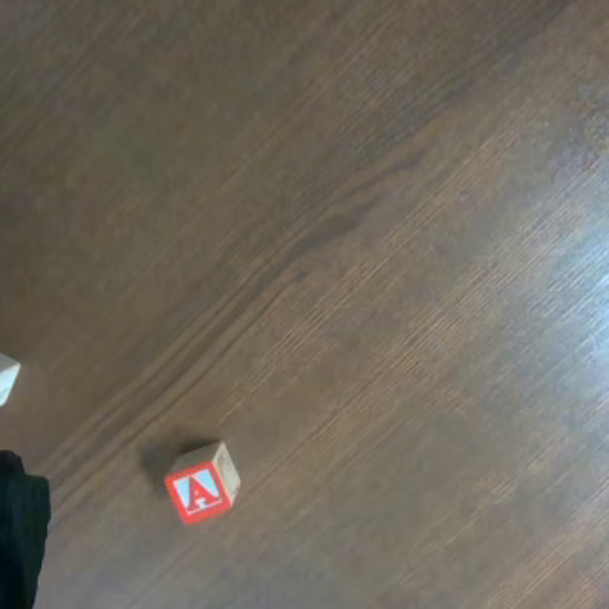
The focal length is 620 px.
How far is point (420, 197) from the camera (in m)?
0.36
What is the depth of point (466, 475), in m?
0.37
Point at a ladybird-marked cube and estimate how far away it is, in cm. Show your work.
Position in the image: (205, 479)
Edge pixels: (190, 452), (216, 515)
Span in the image = sqrt((216 - 190)**2 + (515 - 452)**2) = 68 px
Physical span ~ 3.8 cm
Distance from the camera = focal length * physical span / span in the image = 620 * 3.8 / 68 = 34.6 cm
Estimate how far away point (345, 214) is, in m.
0.36
